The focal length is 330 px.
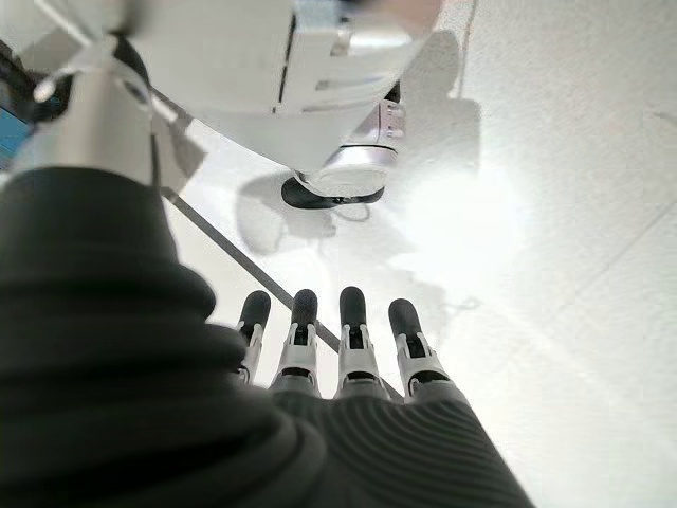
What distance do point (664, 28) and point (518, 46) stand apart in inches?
8.48

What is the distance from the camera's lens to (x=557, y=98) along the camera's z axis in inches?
21.62

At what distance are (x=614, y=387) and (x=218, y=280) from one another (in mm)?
686

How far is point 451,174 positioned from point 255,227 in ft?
1.196

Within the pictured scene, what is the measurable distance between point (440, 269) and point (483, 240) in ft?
0.286

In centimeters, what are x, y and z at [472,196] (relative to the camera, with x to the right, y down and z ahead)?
(26.8, -6.7, 57.9)

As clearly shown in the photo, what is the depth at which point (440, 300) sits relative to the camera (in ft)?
1.975

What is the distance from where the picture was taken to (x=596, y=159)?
0.549 m

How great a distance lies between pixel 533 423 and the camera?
60.4 cm

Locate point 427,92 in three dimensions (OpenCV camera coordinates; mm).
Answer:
(190, -245, 575)

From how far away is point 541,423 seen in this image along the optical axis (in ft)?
1.977

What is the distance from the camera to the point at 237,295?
0.484 m

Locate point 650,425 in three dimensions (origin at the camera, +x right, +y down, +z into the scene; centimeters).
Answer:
(57.0, 32.8, 57.9)

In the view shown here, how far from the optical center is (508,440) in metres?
0.612

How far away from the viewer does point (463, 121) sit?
57.1 centimetres

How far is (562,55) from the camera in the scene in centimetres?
54.5

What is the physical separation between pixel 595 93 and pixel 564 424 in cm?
56.2

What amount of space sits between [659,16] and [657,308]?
0.464 m
